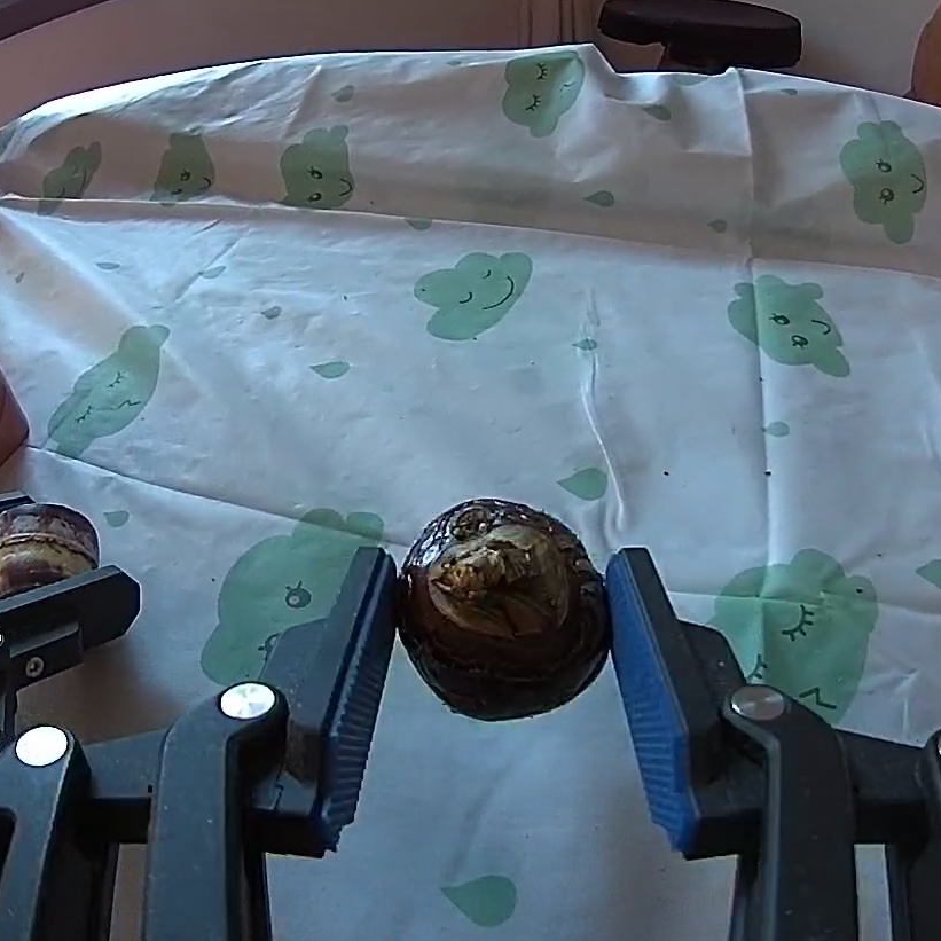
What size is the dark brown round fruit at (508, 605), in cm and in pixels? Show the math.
Actual span ≈ 3.4 cm
Edges: (412, 659), (589, 560)
Span in the image = √((589 - 412)² + (659 - 560)²) = 203 px
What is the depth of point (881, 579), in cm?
15.9
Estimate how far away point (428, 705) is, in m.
0.144
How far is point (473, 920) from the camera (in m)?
0.106
